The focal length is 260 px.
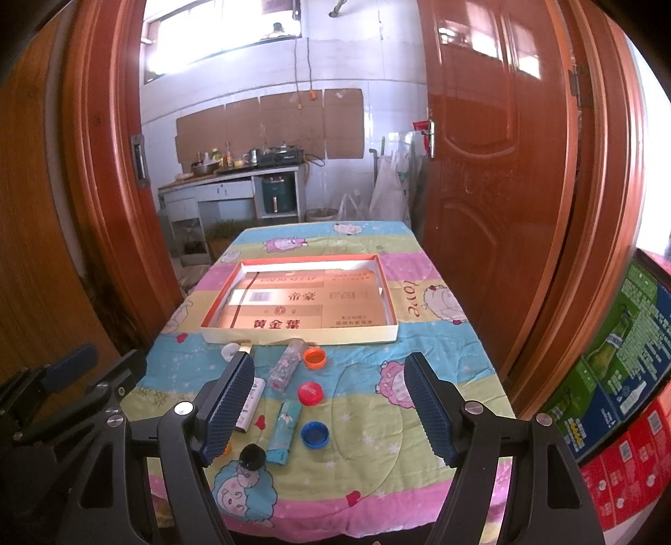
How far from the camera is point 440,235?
106.9 centimetres

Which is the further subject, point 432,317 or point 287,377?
point 432,317

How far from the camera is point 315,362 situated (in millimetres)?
338

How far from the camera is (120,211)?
299 mm

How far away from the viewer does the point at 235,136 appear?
76.43 inches

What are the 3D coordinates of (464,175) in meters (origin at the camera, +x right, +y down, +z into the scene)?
(0.473, -0.395, 0.772)

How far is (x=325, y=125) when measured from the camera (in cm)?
191.7

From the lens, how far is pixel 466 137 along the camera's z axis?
2.255 feet

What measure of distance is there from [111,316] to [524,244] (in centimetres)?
86.7

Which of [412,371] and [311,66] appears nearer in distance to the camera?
[412,371]

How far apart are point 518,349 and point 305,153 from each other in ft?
6.97

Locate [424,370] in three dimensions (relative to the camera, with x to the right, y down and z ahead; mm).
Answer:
(37, 33, 95)

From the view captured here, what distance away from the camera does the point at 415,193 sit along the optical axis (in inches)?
66.29

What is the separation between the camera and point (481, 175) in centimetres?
65.7

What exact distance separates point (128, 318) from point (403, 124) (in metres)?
2.36

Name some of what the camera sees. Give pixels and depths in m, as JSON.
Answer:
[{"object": "blue cap", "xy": [315, 433], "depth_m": 0.244}]

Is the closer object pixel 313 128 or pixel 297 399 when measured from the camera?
pixel 297 399

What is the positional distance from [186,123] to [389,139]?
1927 millimetres
